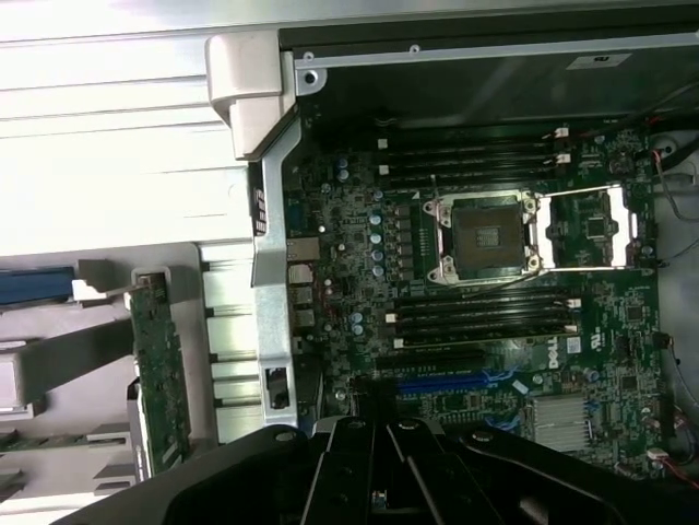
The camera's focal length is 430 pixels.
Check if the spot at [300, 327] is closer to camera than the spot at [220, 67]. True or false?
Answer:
False.
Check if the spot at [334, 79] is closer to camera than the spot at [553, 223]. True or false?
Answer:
True.
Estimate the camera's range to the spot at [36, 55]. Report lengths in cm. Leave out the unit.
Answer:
36.1
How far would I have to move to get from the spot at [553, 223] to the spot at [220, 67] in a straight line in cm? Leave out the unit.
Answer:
27.4
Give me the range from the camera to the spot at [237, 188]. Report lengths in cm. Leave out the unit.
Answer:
36.5
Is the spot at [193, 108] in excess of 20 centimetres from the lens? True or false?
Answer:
True.
